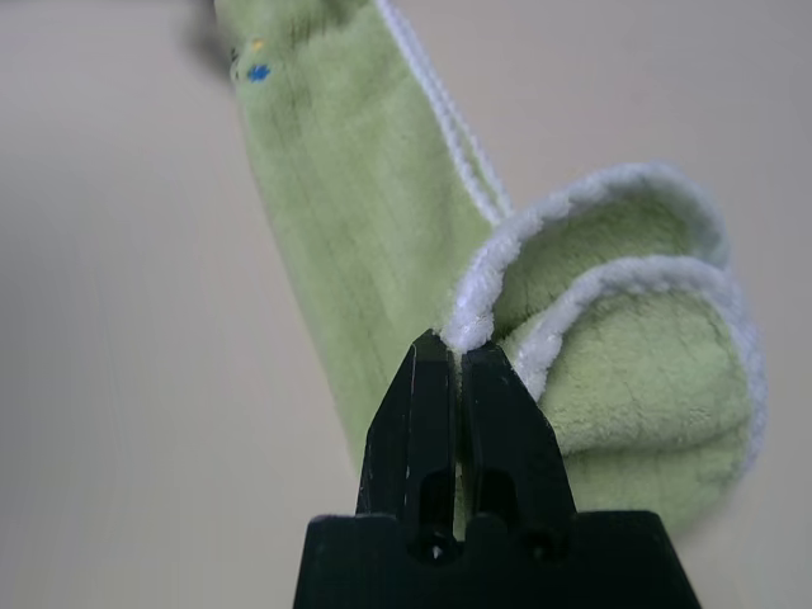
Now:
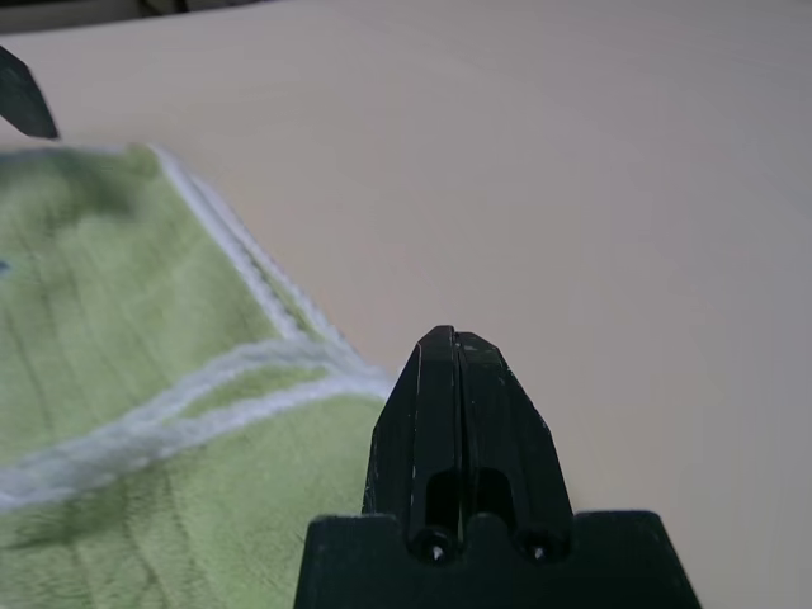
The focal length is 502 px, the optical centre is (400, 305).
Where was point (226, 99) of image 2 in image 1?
out of view
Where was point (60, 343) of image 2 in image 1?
[303, 142]
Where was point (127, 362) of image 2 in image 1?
[352, 169]
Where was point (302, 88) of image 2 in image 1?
out of view
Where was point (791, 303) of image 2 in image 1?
out of view
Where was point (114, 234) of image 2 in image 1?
[338, 57]
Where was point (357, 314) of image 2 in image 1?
[521, 173]
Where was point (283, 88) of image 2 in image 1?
out of view
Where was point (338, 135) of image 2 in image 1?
out of view
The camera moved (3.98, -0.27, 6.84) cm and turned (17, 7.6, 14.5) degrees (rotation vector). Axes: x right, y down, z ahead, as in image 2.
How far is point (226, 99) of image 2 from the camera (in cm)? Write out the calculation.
Match in image 1: out of view, so can't triangulate
Estimated depth ≈ 39.7 cm
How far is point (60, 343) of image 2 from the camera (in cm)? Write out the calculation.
Match in image 1: (303, 142)
Lens distortion: small
With the camera's turn undone = (303, 142) rotated by (-17, -7.6, -14.5) degrees = (218, 329)
Parallax in x = 218 − 60 = 158 px
Pixels from centre = 218 − 400 = -182 px
Depth = (focal length × move right − pixels from centre × move ahead) / parallax = (502 × 3.98 − (-182) × 6.84) / 158 = (1997.96 − (-1244.88)) / 158 = 3242.84 / 158 = 20.5 cm
